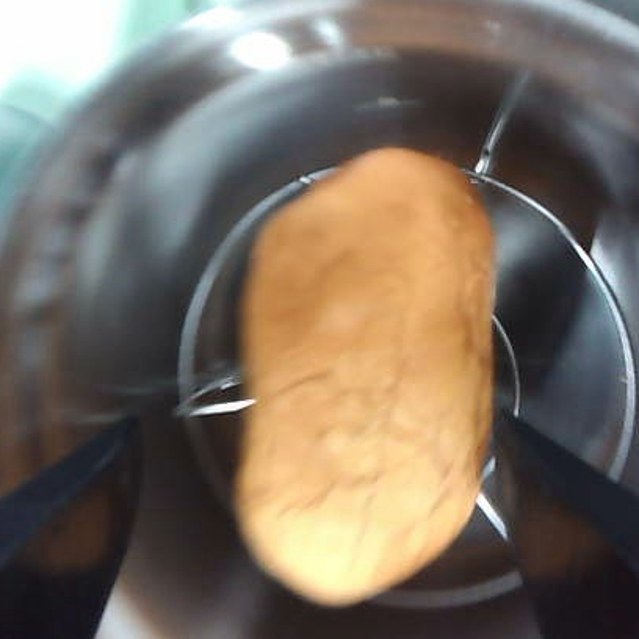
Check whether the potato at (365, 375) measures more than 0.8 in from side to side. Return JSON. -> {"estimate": true}
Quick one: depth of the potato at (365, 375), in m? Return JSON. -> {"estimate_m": 0.133}
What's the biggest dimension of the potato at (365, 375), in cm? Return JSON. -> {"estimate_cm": 8.8}
